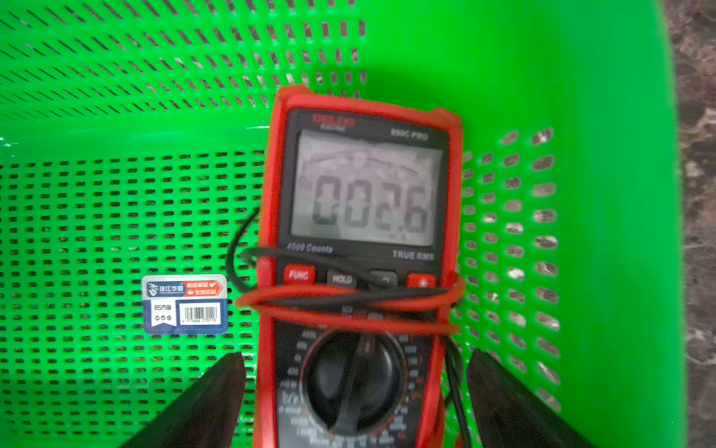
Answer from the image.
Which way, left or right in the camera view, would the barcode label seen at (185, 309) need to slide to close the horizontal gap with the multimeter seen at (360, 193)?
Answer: right
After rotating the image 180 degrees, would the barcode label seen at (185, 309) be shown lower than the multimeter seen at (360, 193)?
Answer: no
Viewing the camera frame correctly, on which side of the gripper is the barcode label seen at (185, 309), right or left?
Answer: left
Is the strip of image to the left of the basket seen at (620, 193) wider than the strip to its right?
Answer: yes
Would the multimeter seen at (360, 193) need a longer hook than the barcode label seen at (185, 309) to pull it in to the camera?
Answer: no
